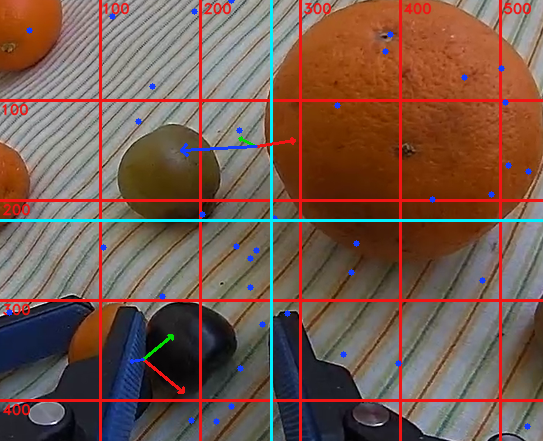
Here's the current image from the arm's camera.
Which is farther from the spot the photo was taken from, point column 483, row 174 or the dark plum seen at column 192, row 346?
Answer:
the dark plum seen at column 192, row 346
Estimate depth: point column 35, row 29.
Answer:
236 millimeters
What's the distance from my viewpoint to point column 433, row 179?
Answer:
94 millimeters
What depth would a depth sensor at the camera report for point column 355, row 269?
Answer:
135 millimeters
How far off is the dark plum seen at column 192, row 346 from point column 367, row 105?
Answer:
71 millimeters
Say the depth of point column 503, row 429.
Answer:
100 millimeters
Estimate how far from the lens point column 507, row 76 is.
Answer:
93 millimeters
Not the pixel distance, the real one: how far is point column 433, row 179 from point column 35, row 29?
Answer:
244 millimeters
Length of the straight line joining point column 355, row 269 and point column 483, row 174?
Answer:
53 millimeters
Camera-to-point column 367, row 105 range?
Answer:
96 millimeters
